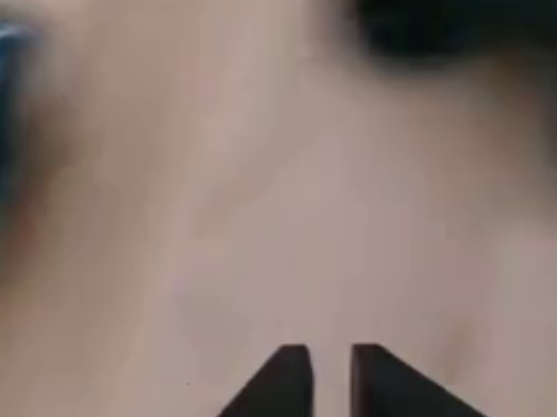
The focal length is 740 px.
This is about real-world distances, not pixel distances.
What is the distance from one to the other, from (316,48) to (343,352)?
9.8 centimetres

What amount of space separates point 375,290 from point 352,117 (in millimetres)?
56

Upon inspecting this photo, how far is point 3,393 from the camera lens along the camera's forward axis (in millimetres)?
198

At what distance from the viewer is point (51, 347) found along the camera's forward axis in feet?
0.666

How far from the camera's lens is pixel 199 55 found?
9.41 inches

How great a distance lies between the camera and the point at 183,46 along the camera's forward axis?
9.45 inches

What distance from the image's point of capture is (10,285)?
0.687 feet

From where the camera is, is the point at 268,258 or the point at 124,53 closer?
the point at 268,258

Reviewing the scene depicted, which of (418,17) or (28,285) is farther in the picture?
(418,17)

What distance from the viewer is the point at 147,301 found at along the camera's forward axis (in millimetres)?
209

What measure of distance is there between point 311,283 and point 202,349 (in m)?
0.036

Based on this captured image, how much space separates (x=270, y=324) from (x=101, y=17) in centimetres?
11.6

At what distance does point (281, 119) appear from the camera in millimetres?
231

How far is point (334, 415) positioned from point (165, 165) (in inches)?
3.51

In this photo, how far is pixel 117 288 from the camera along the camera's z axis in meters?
0.210

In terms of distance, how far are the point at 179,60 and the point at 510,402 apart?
0.470ft

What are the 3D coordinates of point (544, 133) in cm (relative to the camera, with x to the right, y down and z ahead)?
(8.2, -2.3, 23.1)

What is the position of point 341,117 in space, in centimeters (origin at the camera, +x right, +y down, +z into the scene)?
(1.9, -2.8, 23.2)

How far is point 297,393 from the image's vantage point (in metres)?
0.087

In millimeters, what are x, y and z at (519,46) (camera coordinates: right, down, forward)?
(76, -51, 239)

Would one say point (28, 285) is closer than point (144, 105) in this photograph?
Yes
